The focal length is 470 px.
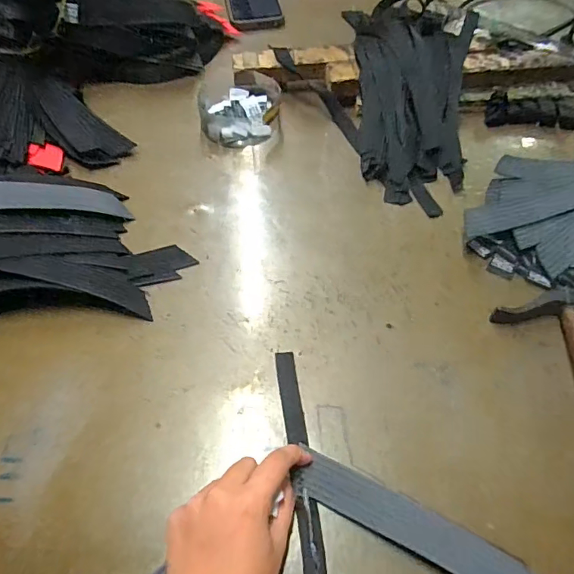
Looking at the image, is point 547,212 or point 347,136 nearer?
point 547,212

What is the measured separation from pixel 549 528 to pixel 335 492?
6.05 inches

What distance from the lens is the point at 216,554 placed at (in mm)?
280

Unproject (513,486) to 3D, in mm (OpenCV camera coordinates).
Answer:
(170, 151, 362)

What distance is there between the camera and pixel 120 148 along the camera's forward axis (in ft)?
1.809

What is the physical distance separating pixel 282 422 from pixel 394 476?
0.306ft

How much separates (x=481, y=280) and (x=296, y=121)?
294 mm

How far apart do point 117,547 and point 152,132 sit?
0.453 metres

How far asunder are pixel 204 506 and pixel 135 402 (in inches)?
5.13

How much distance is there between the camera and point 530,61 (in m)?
0.597

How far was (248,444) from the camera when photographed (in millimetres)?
371

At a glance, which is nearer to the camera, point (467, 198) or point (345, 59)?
point (467, 198)

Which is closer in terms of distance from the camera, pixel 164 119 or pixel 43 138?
pixel 43 138

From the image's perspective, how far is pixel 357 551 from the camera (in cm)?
33.1

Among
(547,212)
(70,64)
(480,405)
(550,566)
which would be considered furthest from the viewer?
(70,64)

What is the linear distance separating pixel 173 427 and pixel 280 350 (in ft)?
0.365

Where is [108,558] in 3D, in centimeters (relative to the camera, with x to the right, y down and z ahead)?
(-12.9, 19.6, 32.9)

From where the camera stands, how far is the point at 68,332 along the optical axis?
0.424 m

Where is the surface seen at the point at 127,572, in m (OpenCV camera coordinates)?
(-0.113, 0.202, 0.323)

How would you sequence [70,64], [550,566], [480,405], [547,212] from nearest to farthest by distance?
[550,566], [480,405], [547,212], [70,64]

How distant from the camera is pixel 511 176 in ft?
1.678

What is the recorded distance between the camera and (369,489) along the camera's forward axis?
35.2 cm

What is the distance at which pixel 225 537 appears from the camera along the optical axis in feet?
0.928
